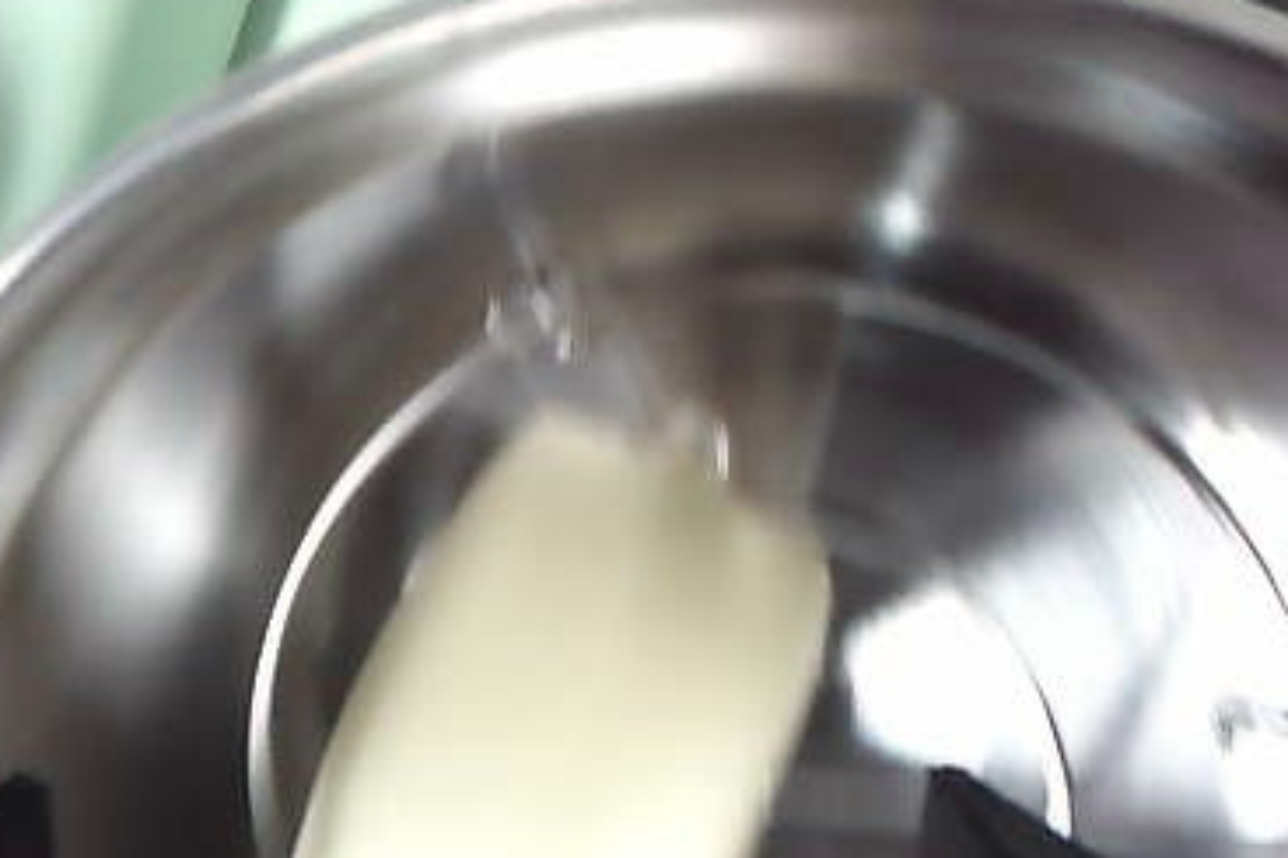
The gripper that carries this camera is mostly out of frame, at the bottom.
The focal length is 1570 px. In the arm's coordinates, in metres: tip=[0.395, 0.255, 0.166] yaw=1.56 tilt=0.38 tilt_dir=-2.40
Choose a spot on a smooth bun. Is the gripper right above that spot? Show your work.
Smooth bun: pixel (558, 772)
Spot straight below the gripper: (492, 826)
Gap right in the image ≈ 0.005 m
Gap up in the image ≈ 0.005 m
Image right, in the arm's axes = (cos(yaw), sin(yaw)) = (cos(1.56), sin(1.56)) = (0.011, 1.000)
Image up, in the arm's axes = (-sin(yaw), cos(yaw)) = (-1.000, 0.011)
Move = gap right · image right + gap up · image up = 0.005 · (0.011, 1.000) + 0.005 · (-1.000, 0.011) = (-0.005, 0.005) m
Goal = tip + move = (0.395, 0.255) + (-0.005, 0.005) = (0.390, 0.260) m
Length of the move = √((-0.005)² + 0.005²) = 0.007 m
Lined up (within 0.02 m)? 0.007 < 0.02, so yes
